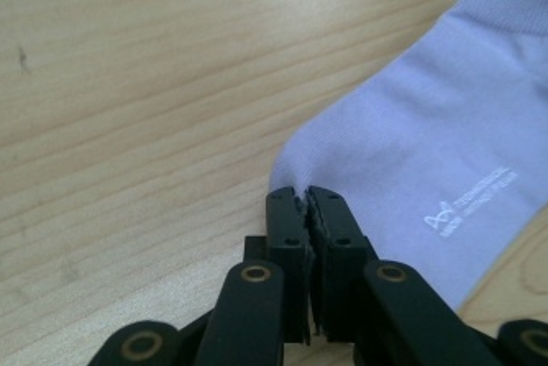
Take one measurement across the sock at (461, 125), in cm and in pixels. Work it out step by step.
Physical span ≈ 8.3 cm
Opposite edges: (395, 61), (544, 204)
Span in pixels = √((544 − 395)² + (204 − 61)²) = 207 px
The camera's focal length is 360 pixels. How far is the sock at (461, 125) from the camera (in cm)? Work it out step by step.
Distance = focal length × physical span ÷ span in pixels = 360 × 8.3 ÷ 207 = 14.4 cm
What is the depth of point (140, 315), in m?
0.117
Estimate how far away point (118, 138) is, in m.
0.142
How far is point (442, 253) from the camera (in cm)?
11.1
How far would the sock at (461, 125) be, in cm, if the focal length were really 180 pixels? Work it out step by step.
Distance = focal length × physical span ÷ span in pixels = 180 × 8.3 ÷ 207 = 7.2 cm
